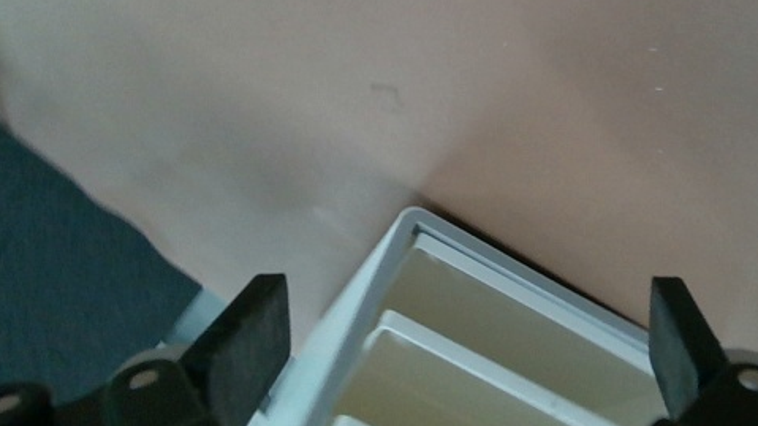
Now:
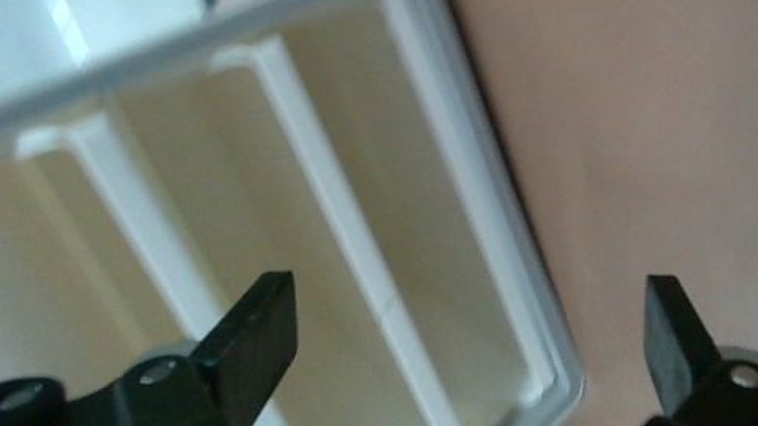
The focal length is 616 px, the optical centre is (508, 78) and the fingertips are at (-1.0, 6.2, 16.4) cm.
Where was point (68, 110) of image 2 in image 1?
out of view
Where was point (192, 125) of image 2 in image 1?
[379, 391]
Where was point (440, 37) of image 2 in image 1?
[460, 241]
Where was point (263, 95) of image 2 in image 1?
[401, 344]
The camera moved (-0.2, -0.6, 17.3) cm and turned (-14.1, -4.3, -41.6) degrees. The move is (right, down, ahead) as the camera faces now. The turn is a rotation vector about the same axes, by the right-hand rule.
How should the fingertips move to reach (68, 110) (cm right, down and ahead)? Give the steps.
In image 1: out of view, so can't triangulate
Estimated depth ≈ 21.1 cm
Right of the camera ≈ -15.3 cm
Down from the camera ≈ 1.1 cm
From the fingertips = (right, down, depth) - fingertips = (-15.3, 1.1, 21.1) - (-1.0, 6.2, 16.4) = (-14.3, -5.1, 4.7) cm
If I closed now, would that point be between the fingertips? no
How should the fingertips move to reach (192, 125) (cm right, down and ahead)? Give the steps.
In image 1: (379, 391)
Lens distortion: small
Corrected for the turn = (379, 391) rotated by (14.1, 4.3, 41.6) degrees = (320, 95)
Disparity in x = 320 - 192 = 128 px
Pixels from centre = 320 - 508 = -188 px
Depth = (focal length × move right - pixels from centre × move ahead) / disparity = (616 × (-0.2) - (-188) × 17.3) / 128 = (-123.2 - (-3252.4)) / 128 = 3129.2 / 128 = 24.4 cm
Right of the camera = (x - centre x) × depth / focal length = (192 - 508) × 24.4 / 616 = -12.5 cm
Down from the camera = (y - centre y) × depth / focal length = (125 - 78) × 24.4 / 616 = 1.9 cm
From the fingertips = (right, down, depth) - fingertips = (-12.5, 1.9, 24.4) - (-1.0, 6.2, 16.4) = (-11.5, -4.3, 8.0) cm
If I closed now, would that point be between the fingertips? no
